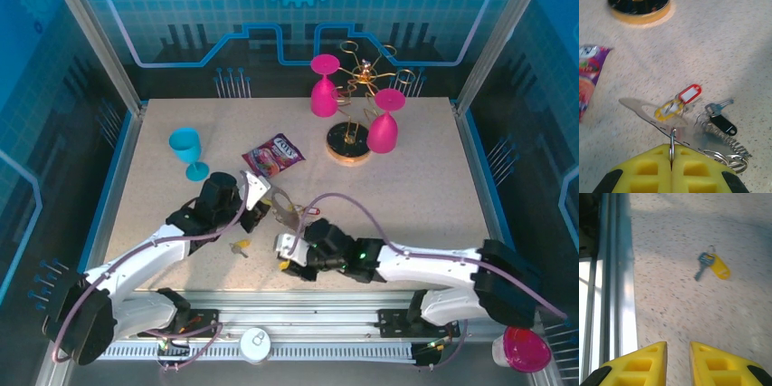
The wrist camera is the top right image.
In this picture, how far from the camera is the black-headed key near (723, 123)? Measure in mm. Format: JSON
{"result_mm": 247}
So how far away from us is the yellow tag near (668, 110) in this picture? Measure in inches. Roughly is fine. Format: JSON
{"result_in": 10}
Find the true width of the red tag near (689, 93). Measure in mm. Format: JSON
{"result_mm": 23}
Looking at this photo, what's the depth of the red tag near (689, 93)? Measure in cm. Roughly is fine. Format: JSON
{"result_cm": 27}
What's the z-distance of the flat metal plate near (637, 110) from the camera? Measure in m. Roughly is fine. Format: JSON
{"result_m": 0.26}
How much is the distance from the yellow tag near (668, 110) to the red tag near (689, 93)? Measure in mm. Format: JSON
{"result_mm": 48}
